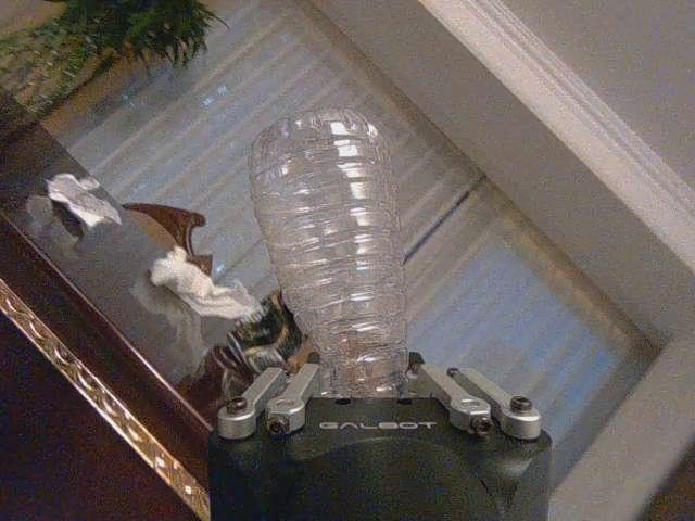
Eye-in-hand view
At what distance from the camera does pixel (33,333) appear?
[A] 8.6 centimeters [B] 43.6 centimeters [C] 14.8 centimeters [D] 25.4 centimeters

D

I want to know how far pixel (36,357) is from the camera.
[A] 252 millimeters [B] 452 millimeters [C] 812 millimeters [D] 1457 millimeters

A

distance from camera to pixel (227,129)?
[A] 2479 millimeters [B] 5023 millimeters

A

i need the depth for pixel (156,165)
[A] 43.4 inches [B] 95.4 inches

B

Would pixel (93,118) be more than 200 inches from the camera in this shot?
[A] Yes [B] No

B

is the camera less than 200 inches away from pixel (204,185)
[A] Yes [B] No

A

